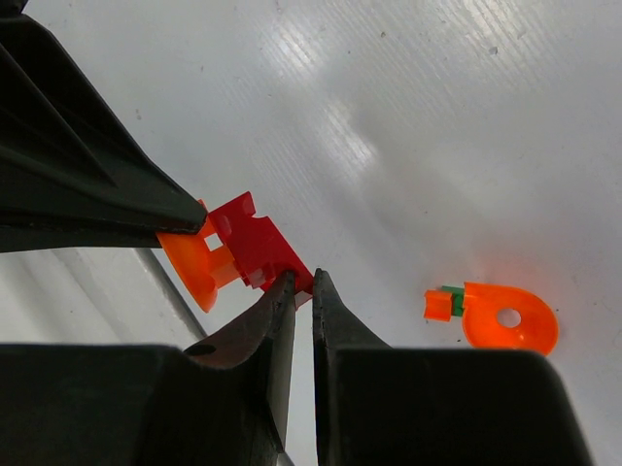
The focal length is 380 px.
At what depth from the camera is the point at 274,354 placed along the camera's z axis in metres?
0.074

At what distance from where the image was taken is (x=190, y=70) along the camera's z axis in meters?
0.294

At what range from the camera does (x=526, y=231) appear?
0.217 m

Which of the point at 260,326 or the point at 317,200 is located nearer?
the point at 260,326

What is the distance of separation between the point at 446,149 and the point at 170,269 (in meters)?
0.272

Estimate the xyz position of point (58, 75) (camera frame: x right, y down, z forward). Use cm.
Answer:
(-8.1, -4.9, 11.8)

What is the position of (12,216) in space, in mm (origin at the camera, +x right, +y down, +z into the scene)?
(-75, -4, 92)

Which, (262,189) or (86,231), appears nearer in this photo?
(86,231)

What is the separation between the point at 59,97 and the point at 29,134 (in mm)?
24

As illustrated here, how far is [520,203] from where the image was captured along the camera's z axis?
215mm

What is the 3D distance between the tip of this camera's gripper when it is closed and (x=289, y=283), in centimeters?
2.4

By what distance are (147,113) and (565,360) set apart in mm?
359

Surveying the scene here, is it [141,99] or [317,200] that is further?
[141,99]

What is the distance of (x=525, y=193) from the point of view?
213 millimetres

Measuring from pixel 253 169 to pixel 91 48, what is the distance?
19.7 centimetres

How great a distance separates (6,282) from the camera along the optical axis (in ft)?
1.767

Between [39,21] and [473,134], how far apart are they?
0.408 meters

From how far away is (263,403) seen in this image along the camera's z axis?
6.0 centimetres

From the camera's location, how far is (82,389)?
1.24 inches

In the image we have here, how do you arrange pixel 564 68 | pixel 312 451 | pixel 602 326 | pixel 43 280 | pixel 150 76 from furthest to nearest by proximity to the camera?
pixel 43 280, pixel 150 76, pixel 602 326, pixel 564 68, pixel 312 451

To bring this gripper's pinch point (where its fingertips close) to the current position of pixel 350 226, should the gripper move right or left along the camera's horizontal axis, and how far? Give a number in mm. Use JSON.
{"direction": "right", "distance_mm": 27}

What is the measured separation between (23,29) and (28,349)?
0.119m

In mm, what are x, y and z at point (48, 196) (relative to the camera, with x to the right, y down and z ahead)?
(-67, -9, 93)

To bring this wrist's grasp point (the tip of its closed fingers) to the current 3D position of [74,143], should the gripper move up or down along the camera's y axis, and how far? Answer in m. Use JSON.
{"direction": "up", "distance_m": 0.044}

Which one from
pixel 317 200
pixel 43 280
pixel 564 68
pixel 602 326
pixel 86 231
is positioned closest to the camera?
pixel 86 231

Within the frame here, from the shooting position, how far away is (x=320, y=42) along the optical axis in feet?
0.800

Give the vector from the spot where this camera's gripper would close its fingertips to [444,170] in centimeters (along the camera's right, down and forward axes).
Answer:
(8.1, -5.5, 8.0)
